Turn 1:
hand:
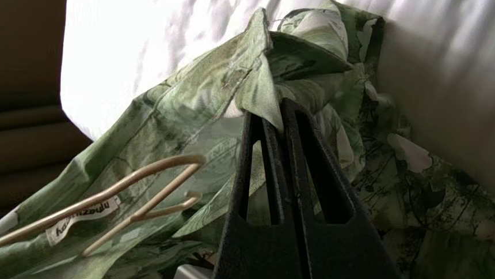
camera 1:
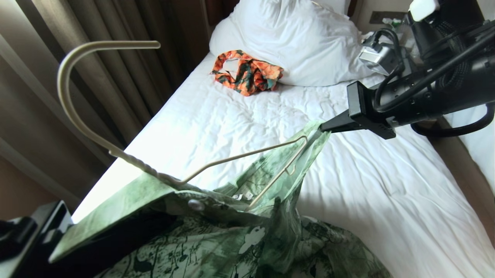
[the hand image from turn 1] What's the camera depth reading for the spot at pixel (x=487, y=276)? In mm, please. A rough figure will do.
Roughly 328 millimeters
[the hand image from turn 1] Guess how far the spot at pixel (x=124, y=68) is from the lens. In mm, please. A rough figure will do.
Roughly 612 millimeters
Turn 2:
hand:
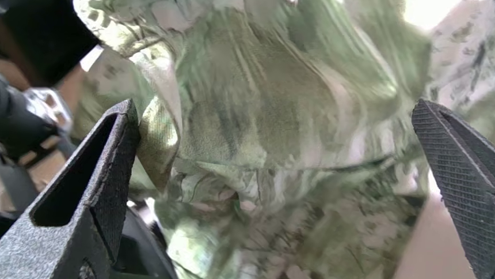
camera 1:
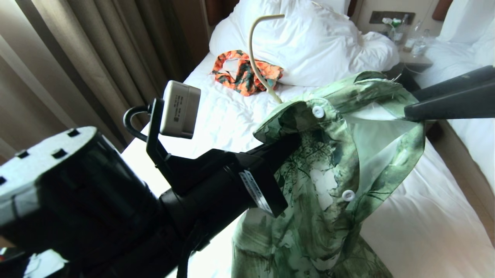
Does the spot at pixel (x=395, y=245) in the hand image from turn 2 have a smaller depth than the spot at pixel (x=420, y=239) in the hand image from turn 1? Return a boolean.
False
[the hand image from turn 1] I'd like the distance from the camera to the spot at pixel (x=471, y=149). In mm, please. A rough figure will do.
Roughly 331 millimeters
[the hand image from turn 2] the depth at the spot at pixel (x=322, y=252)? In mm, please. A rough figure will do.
Roughly 469 millimeters
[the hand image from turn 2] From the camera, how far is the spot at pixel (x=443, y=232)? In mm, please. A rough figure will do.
Roughly 440 millimeters
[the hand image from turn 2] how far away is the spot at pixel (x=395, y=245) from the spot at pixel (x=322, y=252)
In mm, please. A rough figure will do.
Roughly 87 millimeters
